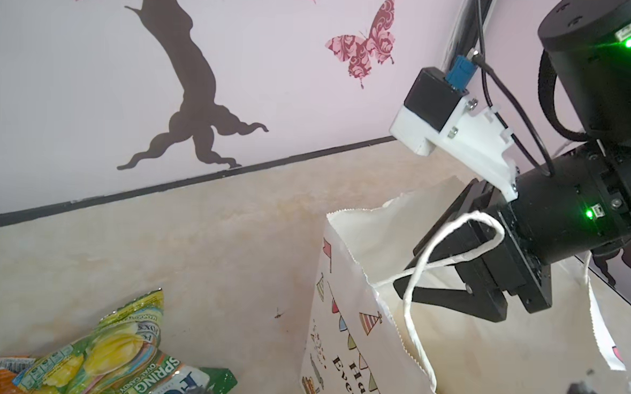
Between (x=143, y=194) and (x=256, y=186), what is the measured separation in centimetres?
18.4

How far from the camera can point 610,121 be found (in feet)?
0.499

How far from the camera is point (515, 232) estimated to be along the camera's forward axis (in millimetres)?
192

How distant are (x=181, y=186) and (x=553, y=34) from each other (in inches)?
24.64

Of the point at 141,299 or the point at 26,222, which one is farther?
the point at 26,222

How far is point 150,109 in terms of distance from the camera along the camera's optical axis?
635 millimetres

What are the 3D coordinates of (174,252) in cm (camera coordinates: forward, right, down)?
(57.7, -19.9, 7.7)

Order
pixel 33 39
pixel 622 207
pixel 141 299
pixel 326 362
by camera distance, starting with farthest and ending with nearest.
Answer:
pixel 33 39
pixel 141 299
pixel 326 362
pixel 622 207

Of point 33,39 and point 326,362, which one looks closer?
point 326,362

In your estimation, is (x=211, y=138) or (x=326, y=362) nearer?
(x=326, y=362)

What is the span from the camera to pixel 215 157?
2.413ft

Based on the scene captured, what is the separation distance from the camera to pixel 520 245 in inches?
7.48

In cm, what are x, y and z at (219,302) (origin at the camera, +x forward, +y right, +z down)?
(52.0, -12.5, 13.5)

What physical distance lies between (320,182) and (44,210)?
16.78 inches

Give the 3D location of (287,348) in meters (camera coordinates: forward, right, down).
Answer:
(0.478, -0.032, 0.184)

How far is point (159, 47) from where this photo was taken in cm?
59.0

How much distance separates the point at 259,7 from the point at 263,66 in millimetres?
91

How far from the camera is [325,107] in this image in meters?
0.793

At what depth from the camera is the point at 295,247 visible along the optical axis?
0.601 metres

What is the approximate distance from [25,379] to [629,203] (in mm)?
501

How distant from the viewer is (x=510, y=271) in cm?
19.1

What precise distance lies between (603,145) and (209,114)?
0.623 metres

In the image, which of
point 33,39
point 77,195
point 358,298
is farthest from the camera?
point 77,195
